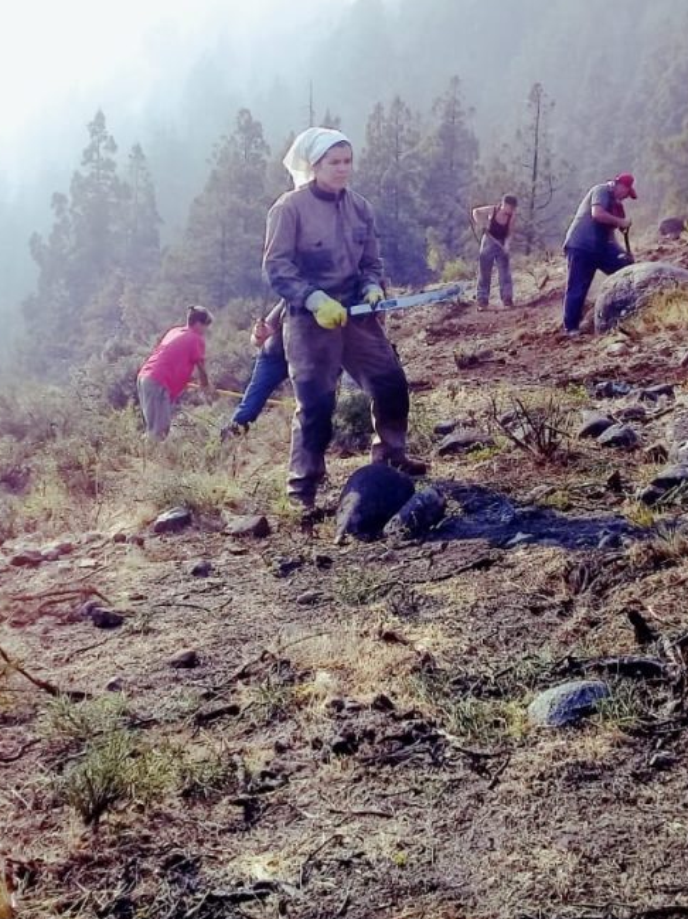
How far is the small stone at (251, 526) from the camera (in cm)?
420.3
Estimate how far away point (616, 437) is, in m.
4.590
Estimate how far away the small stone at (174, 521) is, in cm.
452.0
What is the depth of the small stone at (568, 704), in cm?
222.7
